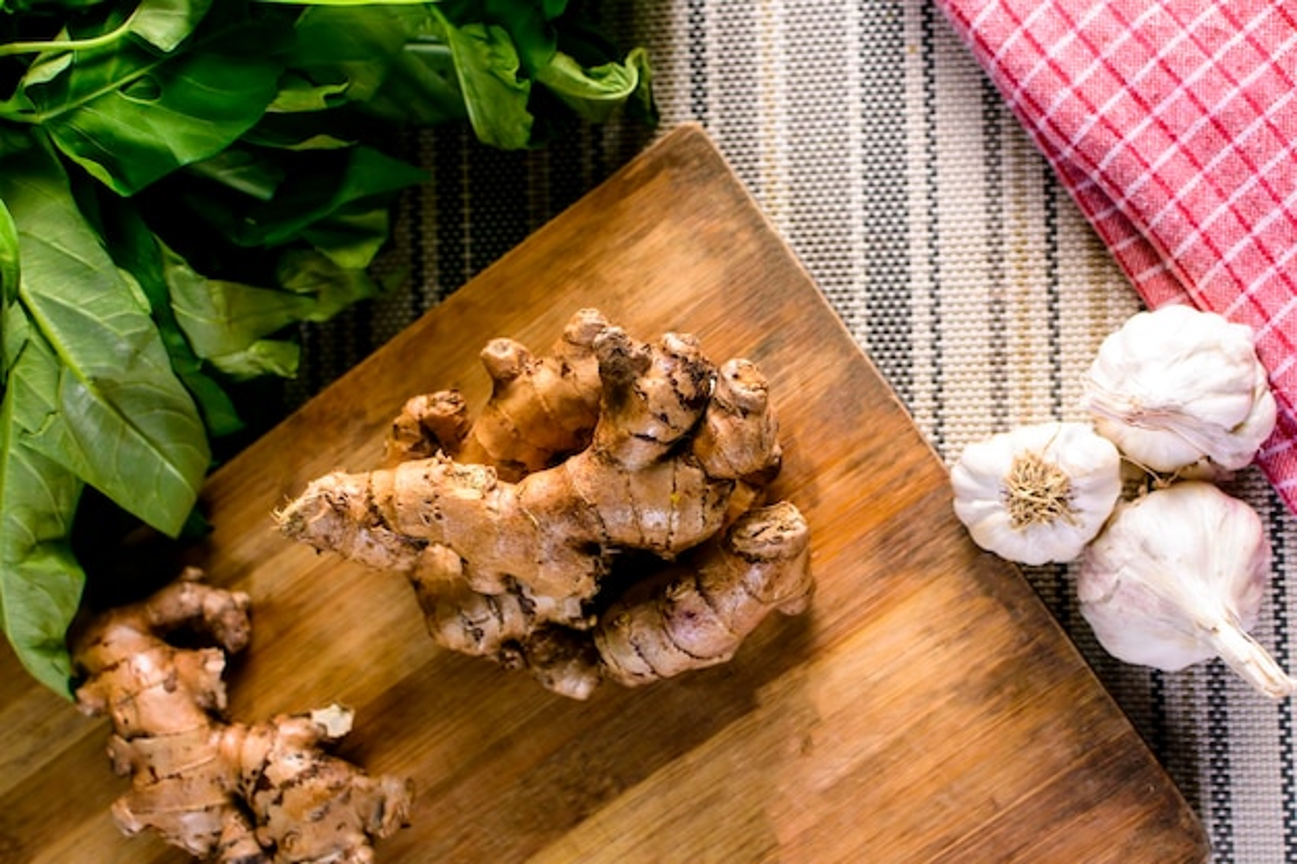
narrower than 20 centimetres, the fresh ginger root at (581, 506)? (Y/N)
Answer: Y
Along the viewing direction, how far away is the fresh ginger root at (581, 506)? Reply in plain English.
Answer: The fresh ginger root at (581, 506) sits about 63.2 centimetres away.
